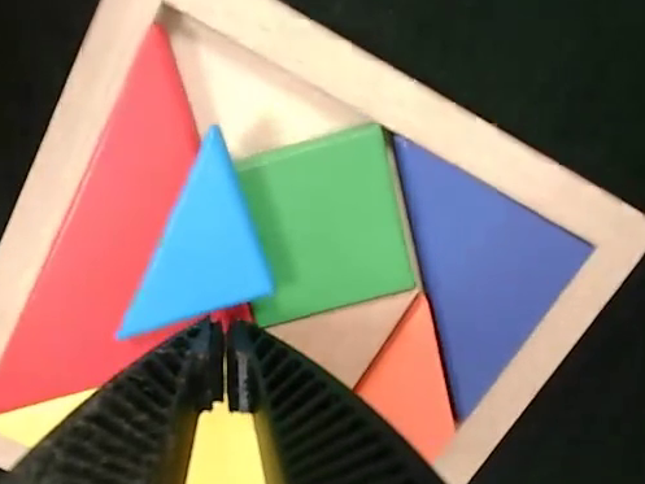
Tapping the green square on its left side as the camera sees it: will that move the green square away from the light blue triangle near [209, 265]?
yes

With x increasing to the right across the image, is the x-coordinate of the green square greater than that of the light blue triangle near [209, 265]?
yes

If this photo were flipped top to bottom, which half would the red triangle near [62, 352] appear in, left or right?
left

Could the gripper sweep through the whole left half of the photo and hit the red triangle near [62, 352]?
yes

